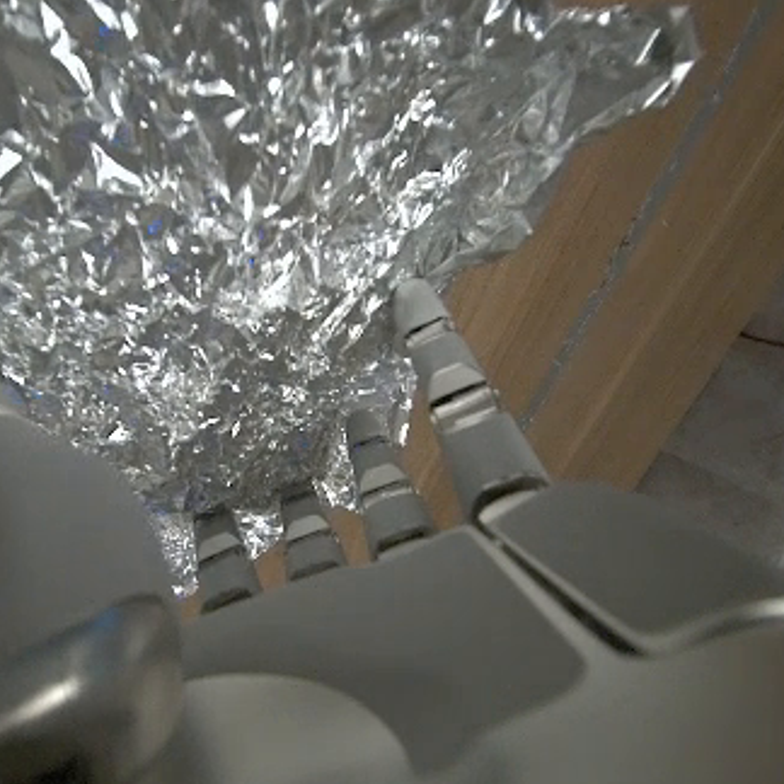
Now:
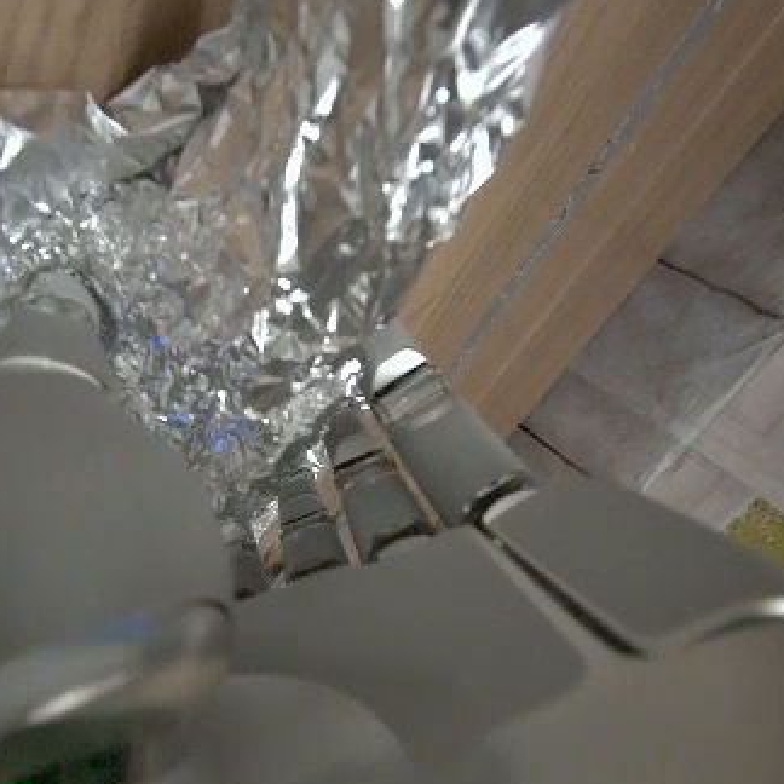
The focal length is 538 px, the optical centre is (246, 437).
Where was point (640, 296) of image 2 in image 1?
[728, 371]
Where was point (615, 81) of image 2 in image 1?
[623, 166]
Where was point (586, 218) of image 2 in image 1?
[633, 290]
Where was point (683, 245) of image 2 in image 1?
[766, 317]
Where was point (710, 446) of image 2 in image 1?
out of view
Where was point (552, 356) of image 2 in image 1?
[637, 435]
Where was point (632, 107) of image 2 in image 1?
[651, 188]
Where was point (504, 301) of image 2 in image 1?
[559, 369]
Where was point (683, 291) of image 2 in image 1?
[776, 362]
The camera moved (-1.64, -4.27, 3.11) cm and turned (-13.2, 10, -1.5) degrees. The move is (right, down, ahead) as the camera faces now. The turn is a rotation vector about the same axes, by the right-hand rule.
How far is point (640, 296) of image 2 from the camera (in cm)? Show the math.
In image 1: (728, 371)
Lens distortion: small, but non-square pixels can throw off triangulation
Depth by eye: about 50.6 cm
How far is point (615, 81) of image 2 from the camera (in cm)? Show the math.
In image 1: (623, 166)
Lens distortion: small, but non-square pixels can throw off triangulation
Depth by eye: about 25.6 cm
